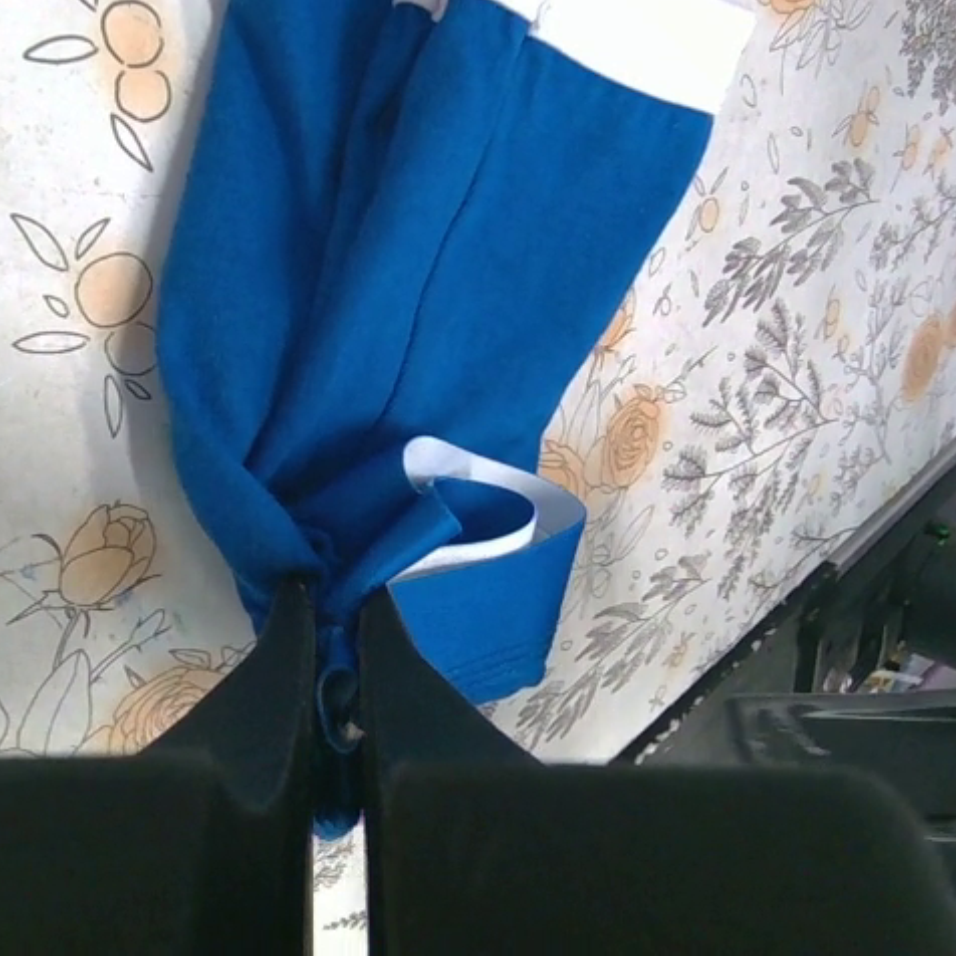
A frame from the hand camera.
Q1. Give the horizontal offset in the image from the fingertips to the blue fabric @ x=438, y=181. (in millimetres)
A1. Right by 16mm.

Q2. How far should you strafe to line up with the white waistband @ x=657, y=41, in millimetres?
A2. Right by 62mm.

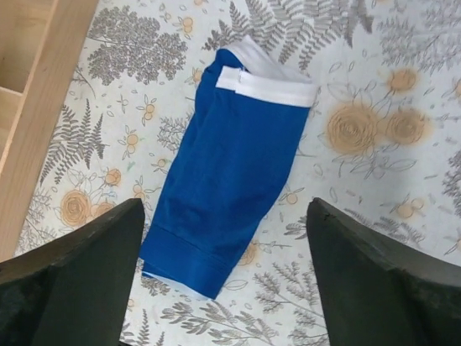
Q3. Give the horizontal offset in the image from the fingertips to the blue fabric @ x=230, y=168. (in millimetres)
A3. Right by 5mm.

